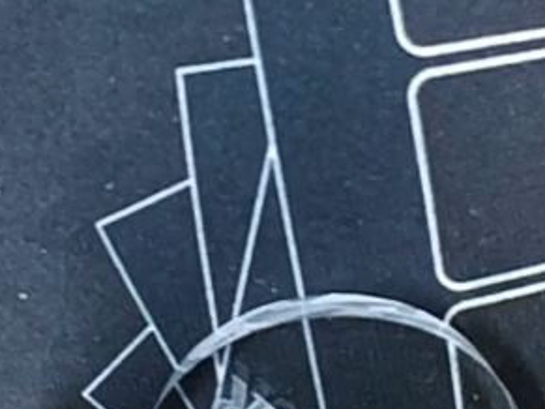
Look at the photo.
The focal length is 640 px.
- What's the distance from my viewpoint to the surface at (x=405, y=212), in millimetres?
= 92
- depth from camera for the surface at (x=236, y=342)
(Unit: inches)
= 3.8
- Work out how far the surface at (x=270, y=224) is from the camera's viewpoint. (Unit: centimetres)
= 9.3
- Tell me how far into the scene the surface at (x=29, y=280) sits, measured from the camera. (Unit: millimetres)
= 96
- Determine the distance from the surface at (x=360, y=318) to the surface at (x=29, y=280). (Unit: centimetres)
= 5.2
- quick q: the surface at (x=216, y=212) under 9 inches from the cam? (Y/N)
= Y
